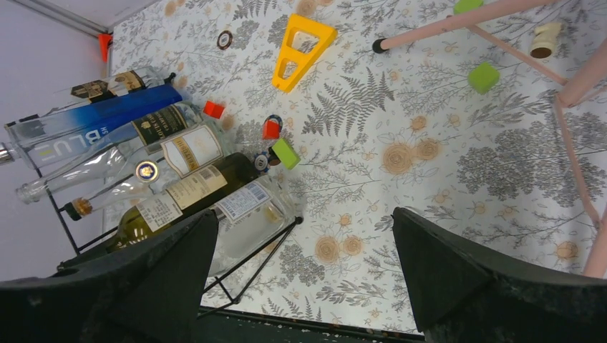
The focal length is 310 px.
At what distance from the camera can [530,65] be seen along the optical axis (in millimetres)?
368

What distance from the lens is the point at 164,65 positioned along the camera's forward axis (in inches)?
28.20

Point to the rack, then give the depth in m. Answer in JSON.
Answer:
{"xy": [299, 221], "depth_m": 0.499}

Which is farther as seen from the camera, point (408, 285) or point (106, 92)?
point (106, 92)

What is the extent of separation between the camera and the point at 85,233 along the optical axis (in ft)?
2.717

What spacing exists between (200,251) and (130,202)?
71.5cm

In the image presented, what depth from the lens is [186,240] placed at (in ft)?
0.364

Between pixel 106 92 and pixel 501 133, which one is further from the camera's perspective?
pixel 106 92

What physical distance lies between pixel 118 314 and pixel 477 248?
9.8 centimetres

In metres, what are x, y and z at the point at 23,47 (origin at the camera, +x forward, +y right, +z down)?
(0.747, -0.688, -0.311)

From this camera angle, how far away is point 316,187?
0.494 metres

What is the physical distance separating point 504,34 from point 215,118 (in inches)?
19.20

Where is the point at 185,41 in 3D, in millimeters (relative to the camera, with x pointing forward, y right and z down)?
(687, -270, -298)

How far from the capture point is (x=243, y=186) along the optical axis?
1.486 feet

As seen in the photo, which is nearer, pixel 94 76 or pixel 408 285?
pixel 408 285

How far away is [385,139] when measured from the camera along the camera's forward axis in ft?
1.463

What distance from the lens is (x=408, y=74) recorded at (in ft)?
1.438

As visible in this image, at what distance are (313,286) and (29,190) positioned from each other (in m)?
0.456
